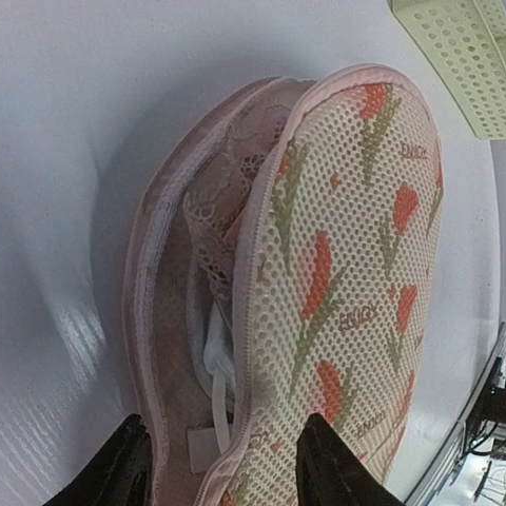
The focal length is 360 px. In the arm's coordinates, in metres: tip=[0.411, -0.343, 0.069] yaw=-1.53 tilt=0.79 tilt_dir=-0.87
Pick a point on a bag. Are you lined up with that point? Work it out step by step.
Bag: at (278, 276)
Where the gripper would land if it went straight down: (167, 395)
Offset right in the image ≈ 0.015 m
Offset up in the image ≈ 0.045 m
Image right, in the arm's axes = (cos(yaw), sin(yaw)) = (cos(-1.53), sin(-1.53)) = (0.041, -0.999)
Image up, in the arm's axes = (-sin(yaw), cos(yaw)) = (0.999, 0.041)
Move = offset right · image right + offset up · image up = 0.015 · (0.041, -0.999) + 0.045 · (0.999, 0.041) = (0.046, -0.013) m
Goal = tip + move = (0.411, -0.343) + (0.046, -0.013) = (0.457, -0.356) m
Distance to move = √(0.046² + (-0.013)²) = 0.048 m
Lined up (within 0.02 m)? 0.048 ≥ 0.02, so no
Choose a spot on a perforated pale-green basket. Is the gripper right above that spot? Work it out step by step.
Perforated pale-green basket: at (466, 39)
Where the gripper would land if it went straight down: (167, 395)
Offset right in the image ≈ 0.276 m
Offset up in the image ≈ 0.251 m
Image right, in the arm's axes = (cos(yaw), sin(yaw)) = (cos(-1.53), sin(-1.53)) = (0.041, -0.999)
Image up, in the arm's axes = (-sin(yaw), cos(yaw)) = (0.999, 0.041)
Move = offset right · image right + offset up · image up = 0.276 · (0.041, -0.999) + 0.251 · (0.999, 0.041) = (0.262, -0.265) m
Goal = tip + move = (0.411, -0.343) + (0.262, -0.265) = (0.673, -0.608) m
Distance to move = √(0.262² + (-0.265)²) = 0.373 m
Lined up (within 0.02 m)? 0.373 ≥ 0.02, so no
